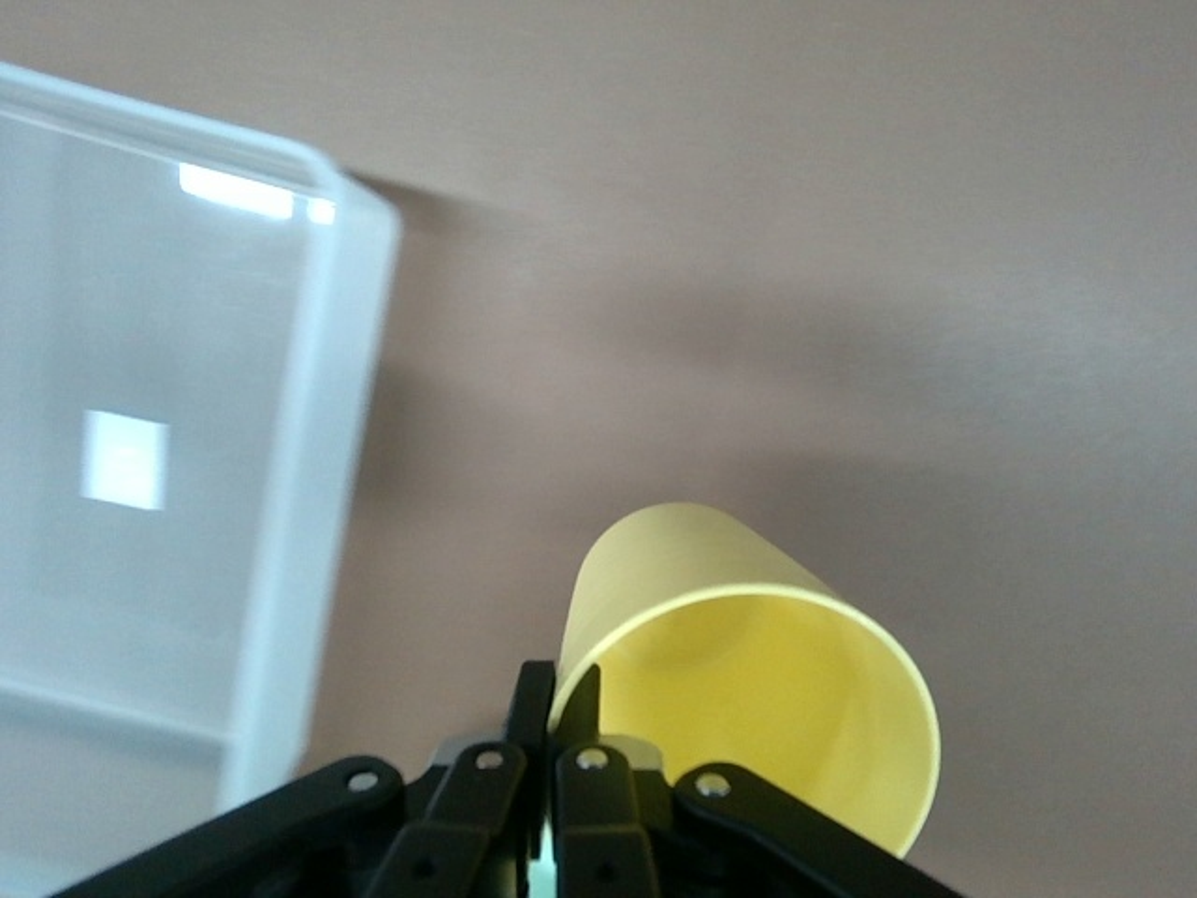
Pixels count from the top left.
Q: Switching this landscape shot to portrait by rotating it 90 degrees to the right, is the yellow cup at pixel (734, 659) below or above the white label at pixel (122, 448)?
A: below
Q: Someone ordered these by distance from the lens, farthest first: the white label at pixel (122, 448), then the yellow cup at pixel (734, 659). Is that wrong or correct?
A: correct
Q: If the yellow cup at pixel (734, 659) and the white label at pixel (122, 448) were towed in a line straight toward the camera, would the yellow cup at pixel (734, 659) be in front?
A: yes
Q: From which side should air be blown at the white label at pixel (122, 448) to move it away from the photo's middle, right or left?
A: right
